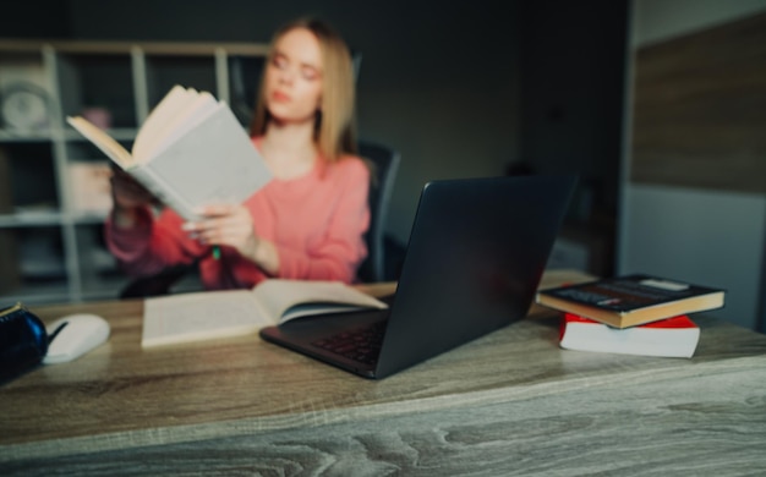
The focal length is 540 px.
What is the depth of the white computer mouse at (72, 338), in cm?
76.8
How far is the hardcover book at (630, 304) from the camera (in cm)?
78.2
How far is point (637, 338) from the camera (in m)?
0.72
